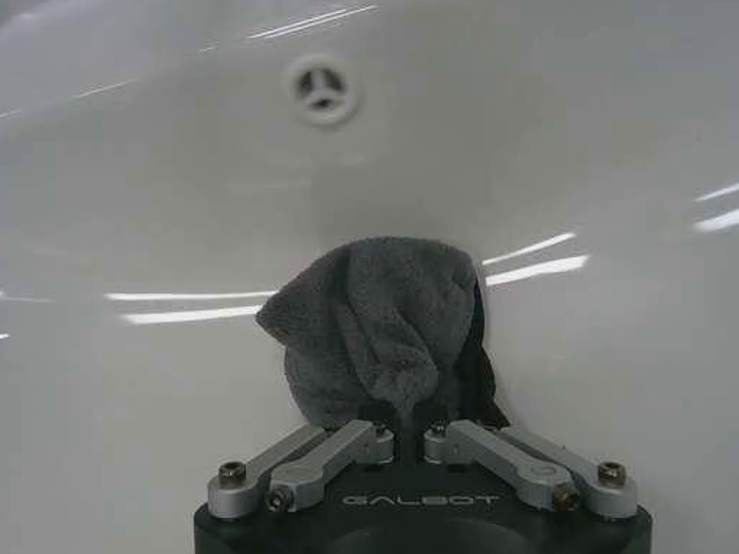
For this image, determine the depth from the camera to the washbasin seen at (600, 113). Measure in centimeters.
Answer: About 21.5 cm from the camera.
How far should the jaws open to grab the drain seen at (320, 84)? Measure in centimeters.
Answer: About 2.6 cm.
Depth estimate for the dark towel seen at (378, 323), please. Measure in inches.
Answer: 7.9 in or so.
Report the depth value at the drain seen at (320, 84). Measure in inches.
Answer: 8.7 in or so.
